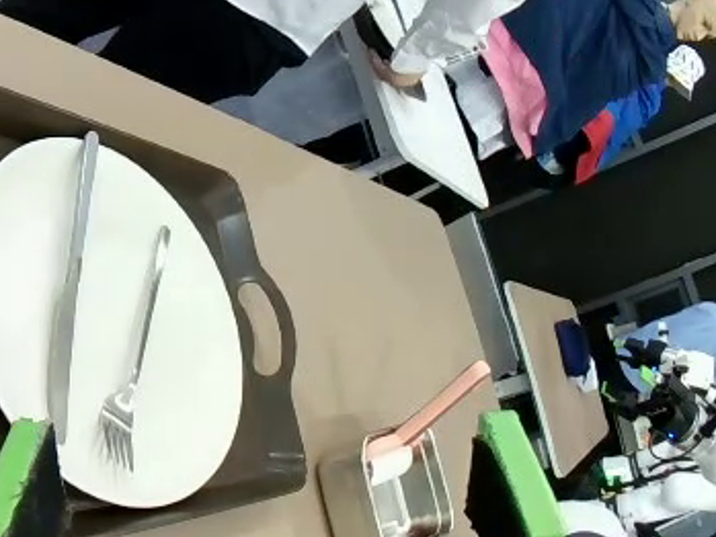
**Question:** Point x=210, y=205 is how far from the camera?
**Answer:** Looks like 25.3in.

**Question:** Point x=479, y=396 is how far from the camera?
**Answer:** Looks like 46.2in.

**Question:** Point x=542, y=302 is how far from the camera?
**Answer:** Looks like 96.0in.

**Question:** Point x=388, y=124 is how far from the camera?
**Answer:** Looks like 53.7in.

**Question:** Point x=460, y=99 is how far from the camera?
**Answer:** Looks like 83.7in.

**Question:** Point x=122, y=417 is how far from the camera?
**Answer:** Looks like 17.8in.

